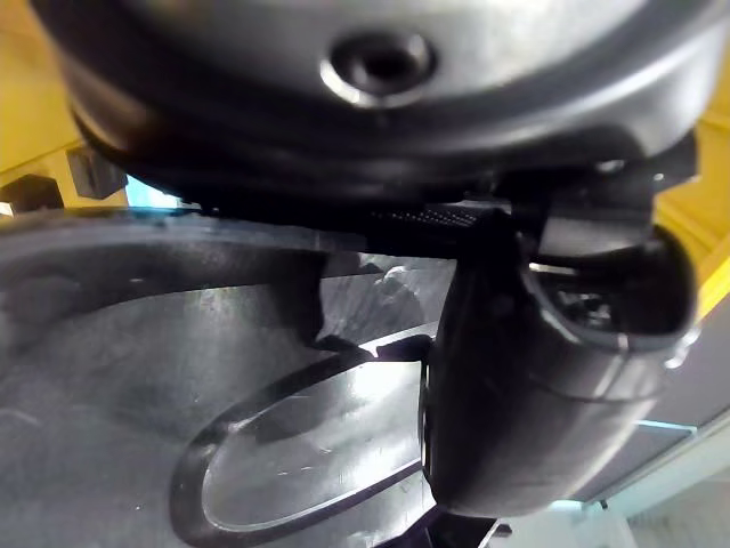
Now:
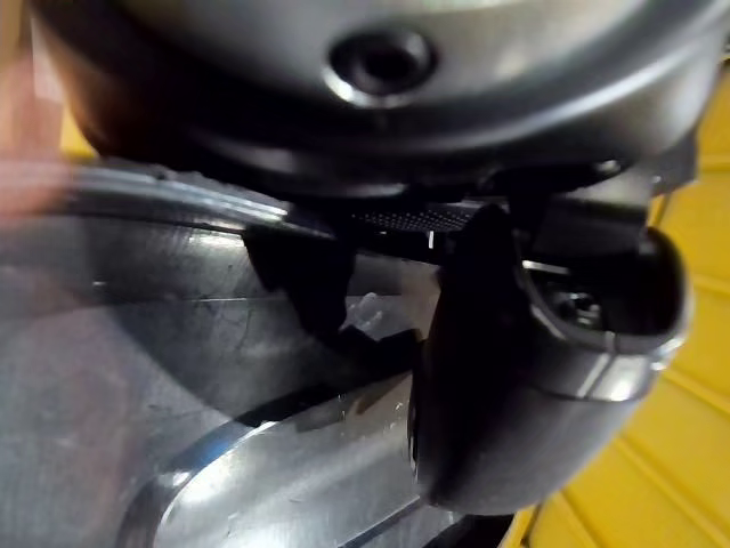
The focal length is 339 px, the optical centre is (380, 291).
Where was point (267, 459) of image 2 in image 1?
out of view
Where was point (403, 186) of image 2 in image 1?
on the gripper
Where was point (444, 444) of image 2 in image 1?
on the gripper
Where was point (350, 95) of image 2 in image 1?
moved
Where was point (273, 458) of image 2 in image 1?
out of view
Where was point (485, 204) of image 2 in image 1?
on the gripper
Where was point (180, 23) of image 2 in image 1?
on the gripper
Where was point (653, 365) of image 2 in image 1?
on the gripper
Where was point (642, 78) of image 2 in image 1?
on the gripper
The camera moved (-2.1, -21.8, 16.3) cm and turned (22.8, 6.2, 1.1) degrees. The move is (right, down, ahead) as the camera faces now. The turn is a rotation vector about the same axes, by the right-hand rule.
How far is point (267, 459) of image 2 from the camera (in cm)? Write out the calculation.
Same point in image 1: out of view, so can't triangulate
Estimated depth ≈ 10.8 cm
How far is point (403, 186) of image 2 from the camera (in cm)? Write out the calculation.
Same point in image 1: it moves with the camera, so can't triangulate
Estimated depth ≈ 6.3 cm
